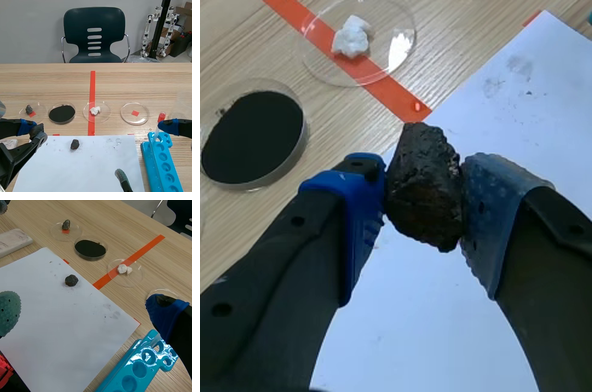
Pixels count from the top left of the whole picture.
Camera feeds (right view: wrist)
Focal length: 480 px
Set the gripper width for the mineral at (425, 188): how wide is it? [centimeters] No need to be exact. -> 2cm.
Give the true size of the mineral at (425, 188) along its longest axis. [centimeters] No need to be exact. -> 4cm.
how far away is the mineral at (425, 188) from the camera in this shot
[centimeters] No need to be exact. -> 14cm.
